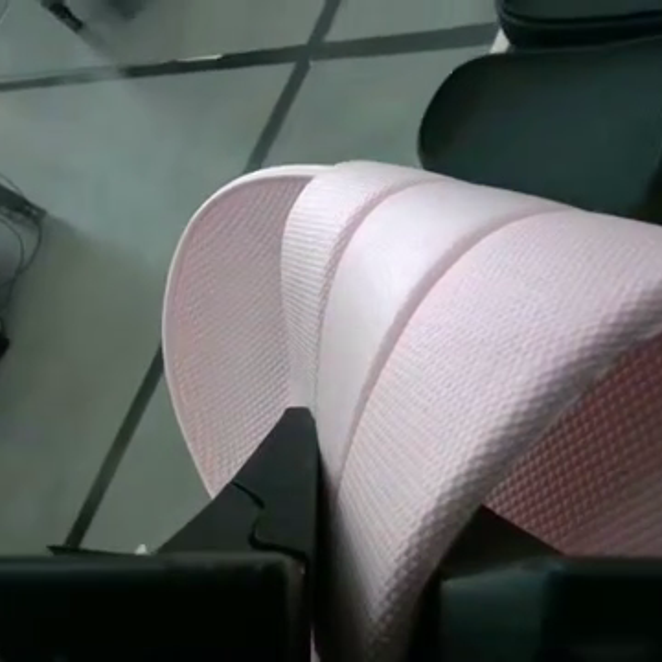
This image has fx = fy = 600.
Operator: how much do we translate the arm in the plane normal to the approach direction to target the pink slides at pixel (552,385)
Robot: Right 0.02 m, then up 0.03 m
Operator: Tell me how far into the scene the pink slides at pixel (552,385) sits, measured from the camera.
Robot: About 0.06 m
